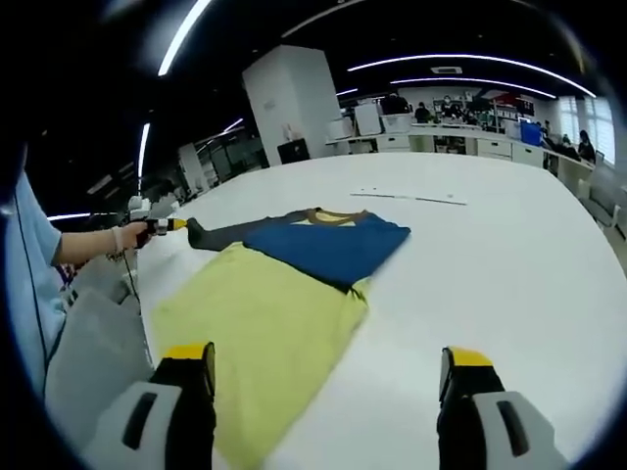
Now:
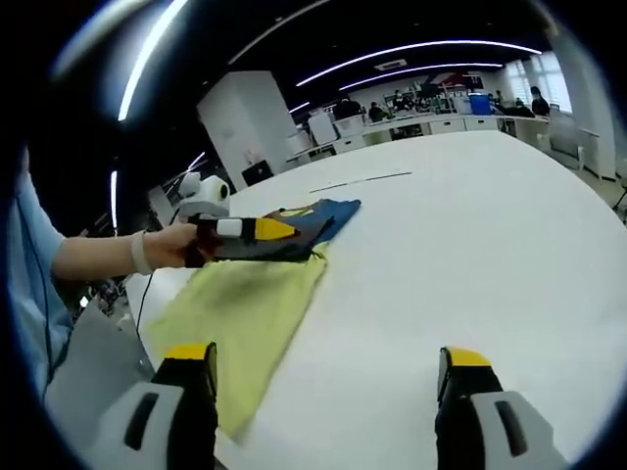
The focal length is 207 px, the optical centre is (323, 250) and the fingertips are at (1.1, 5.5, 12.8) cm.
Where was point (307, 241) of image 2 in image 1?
[346, 267]
